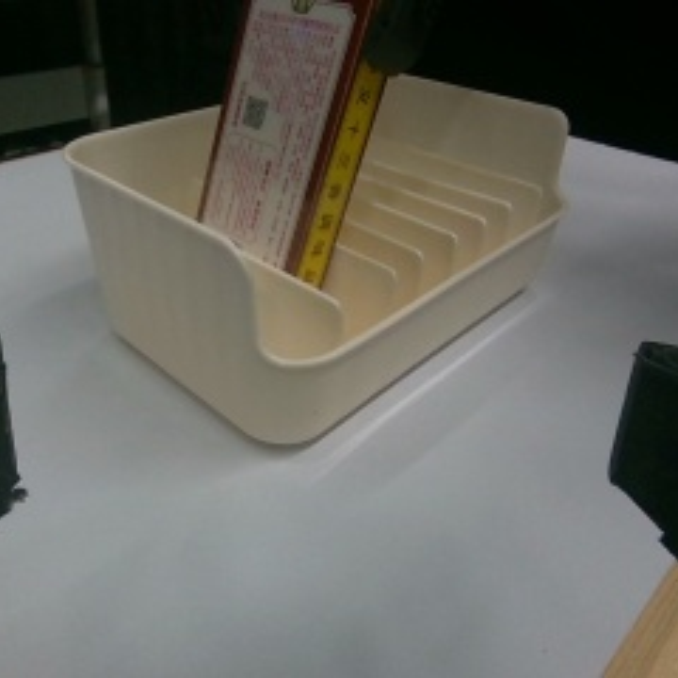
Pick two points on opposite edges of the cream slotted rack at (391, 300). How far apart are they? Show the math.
True size: about 23.9 cm
Edges: (106, 309), (563, 207)
Size in the image = sqrt((563 - 106)^2 + (309 - 207)^2) = 468 px
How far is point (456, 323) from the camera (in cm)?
29.0
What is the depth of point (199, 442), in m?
0.251
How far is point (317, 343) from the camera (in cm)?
23.2
